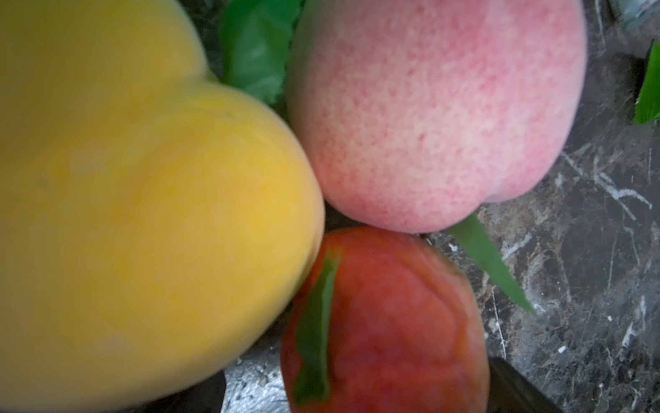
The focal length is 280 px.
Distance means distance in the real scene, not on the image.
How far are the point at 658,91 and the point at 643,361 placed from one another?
0.199 meters

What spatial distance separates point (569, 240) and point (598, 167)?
0.056m

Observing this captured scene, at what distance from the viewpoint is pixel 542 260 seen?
0.167 meters

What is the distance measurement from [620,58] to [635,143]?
0.061 metres

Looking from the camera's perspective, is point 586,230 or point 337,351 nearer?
point 337,351

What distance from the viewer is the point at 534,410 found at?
0.214 ft

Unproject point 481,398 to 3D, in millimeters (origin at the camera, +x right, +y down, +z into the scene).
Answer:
(39, 46, 68)

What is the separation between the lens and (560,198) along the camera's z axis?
0.171 m

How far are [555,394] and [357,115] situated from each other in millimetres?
229

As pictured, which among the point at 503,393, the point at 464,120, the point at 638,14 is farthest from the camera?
the point at 638,14

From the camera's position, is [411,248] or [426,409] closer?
[426,409]

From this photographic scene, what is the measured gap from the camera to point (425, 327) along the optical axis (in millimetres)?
66

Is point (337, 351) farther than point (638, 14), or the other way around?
point (638, 14)

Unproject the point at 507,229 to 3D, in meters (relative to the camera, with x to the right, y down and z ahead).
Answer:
(0.105, 0.013, 0.157)

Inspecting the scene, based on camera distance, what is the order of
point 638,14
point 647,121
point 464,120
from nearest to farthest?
1. point 464,120
2. point 638,14
3. point 647,121

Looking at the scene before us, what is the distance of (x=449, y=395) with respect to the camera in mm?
62

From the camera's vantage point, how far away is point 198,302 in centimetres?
4.5

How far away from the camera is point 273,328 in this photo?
4.57 inches

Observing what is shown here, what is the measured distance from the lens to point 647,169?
0.203 metres

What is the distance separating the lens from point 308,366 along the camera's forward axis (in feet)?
0.231

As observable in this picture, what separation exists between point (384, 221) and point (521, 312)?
14.6 centimetres

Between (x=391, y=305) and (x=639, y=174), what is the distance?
26.5 centimetres

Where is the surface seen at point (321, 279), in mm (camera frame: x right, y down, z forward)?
(-2, 16, 65)
